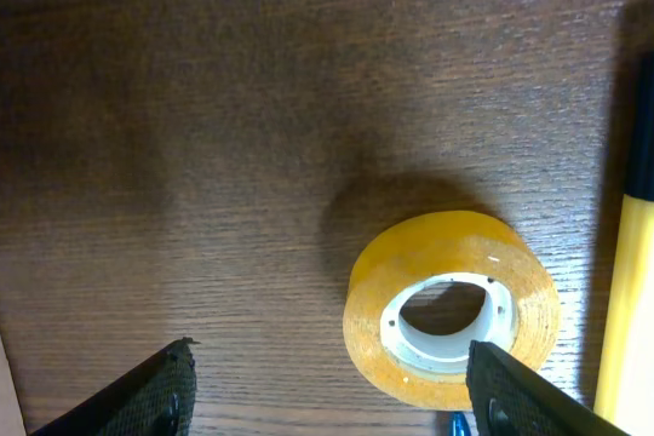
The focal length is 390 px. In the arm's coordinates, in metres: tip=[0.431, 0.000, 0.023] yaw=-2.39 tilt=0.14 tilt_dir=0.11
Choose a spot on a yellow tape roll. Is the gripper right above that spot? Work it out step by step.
Yellow tape roll: at (447, 246)
Going straight down, the gripper lands at: (339, 326)
Error right in the image ≈ 0.026 m
Error up in the image ≈ 0.026 m
Image right, in the arm's axes = (cos(yaw), sin(yaw)) = (cos(-2.39), sin(-2.39)) = (-0.731, -0.683)
Image up, in the arm's axes = (-sin(yaw), cos(yaw)) = (0.683, -0.731)
Move = error right · image right + error up · image up = 0.026 · (-0.731, -0.683) + 0.026 · (0.683, -0.731) = (-0.001, -0.037) m
Target = tip + move = (0.431, 0.000) + (-0.001, -0.037) = (0.430, -0.037) m
Distance to move = √((-0.001)² + (-0.037)²) = 0.037 m
Lined up (within 0.02 m)? 0.037 ≥ 0.02, so no
